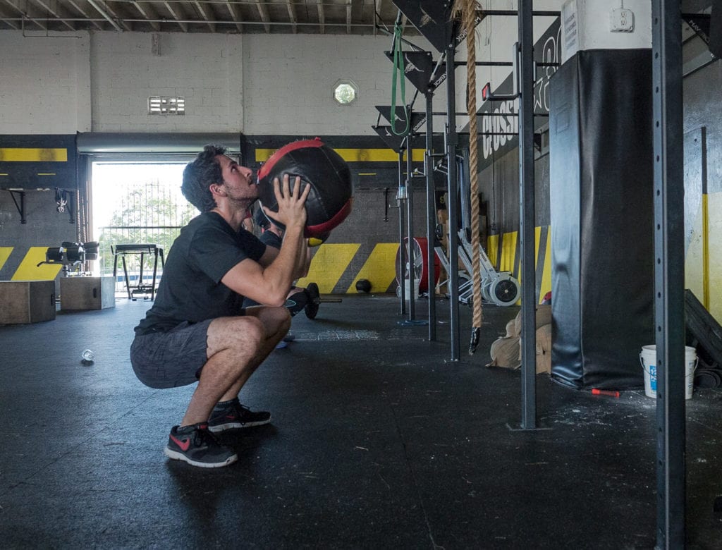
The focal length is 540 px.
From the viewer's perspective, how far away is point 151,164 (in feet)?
29.5

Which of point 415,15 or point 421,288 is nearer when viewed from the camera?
point 415,15

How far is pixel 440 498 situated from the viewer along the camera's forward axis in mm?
1346

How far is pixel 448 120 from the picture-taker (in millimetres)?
2979

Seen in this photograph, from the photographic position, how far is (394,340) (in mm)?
3961

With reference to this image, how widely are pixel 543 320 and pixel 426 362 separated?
2.28ft

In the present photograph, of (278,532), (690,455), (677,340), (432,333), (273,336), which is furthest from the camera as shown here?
(432,333)

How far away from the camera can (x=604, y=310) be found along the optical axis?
238cm

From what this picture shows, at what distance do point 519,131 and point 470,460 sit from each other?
1108 mm

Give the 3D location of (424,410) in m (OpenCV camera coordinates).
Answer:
(0.25, 0.54, 2.15)

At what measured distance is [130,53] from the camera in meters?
8.79

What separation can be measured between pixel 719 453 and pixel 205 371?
5.13ft

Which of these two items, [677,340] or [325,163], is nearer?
[677,340]

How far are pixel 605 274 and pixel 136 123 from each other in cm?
834

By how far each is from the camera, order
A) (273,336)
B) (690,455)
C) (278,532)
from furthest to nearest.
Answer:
1. (273,336)
2. (690,455)
3. (278,532)

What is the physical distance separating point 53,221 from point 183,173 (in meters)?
8.25

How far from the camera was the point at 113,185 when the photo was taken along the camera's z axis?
916 centimetres

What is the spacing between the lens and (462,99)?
8727 mm

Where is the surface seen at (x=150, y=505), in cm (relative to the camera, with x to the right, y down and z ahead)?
(-52, 57, 134)

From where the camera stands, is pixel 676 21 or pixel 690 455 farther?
pixel 690 455

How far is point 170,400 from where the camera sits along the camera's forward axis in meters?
2.39

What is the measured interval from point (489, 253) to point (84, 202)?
21.3 feet

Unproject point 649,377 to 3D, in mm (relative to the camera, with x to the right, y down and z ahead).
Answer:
(1204, 429, 2256)
